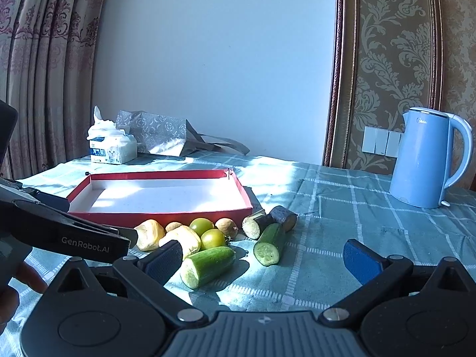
Input: The blue kettle is the target. Which way does the red box at (113, 198) have to move in the image to reach it, right or left?
Output: right
Input: With the cucumber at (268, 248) as reference, answer right or left: where is the red box at (113, 198) in the image?
Output: left
Input: On the screen, to get to the cucumber, which vertical direction does the blue kettle need to take?
Output: down
Input: From this view, does the cucumber appear wider than 2.5 in?
Output: no
